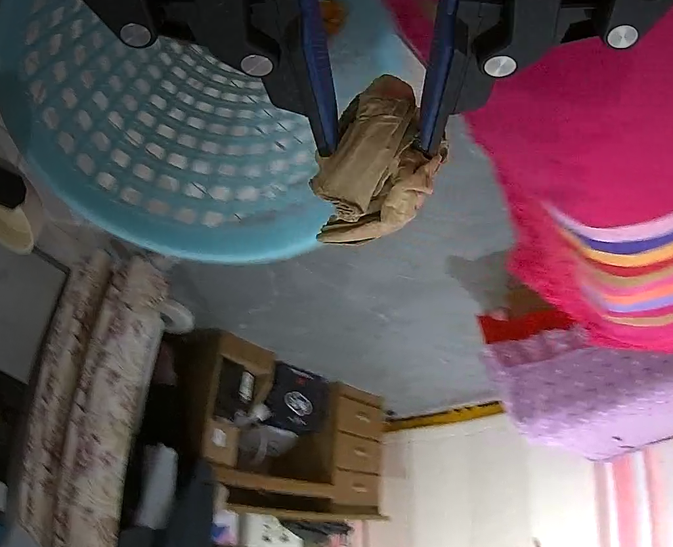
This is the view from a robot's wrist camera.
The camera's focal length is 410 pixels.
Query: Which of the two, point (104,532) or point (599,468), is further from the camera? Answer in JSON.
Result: {"answer": "point (599,468)"}
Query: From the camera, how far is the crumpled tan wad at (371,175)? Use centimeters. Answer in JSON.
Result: {"answer_cm": 11.5}
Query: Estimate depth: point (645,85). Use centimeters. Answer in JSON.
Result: {"answer_cm": 13.0}
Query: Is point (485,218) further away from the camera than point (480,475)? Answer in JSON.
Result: {"answer": false}
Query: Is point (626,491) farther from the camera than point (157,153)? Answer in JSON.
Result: {"answer": true}
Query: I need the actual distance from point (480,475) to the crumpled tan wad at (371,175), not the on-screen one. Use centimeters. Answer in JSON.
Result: {"answer_cm": 254.7}
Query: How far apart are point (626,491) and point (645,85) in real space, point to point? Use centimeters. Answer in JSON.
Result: {"answer_cm": 292.6}
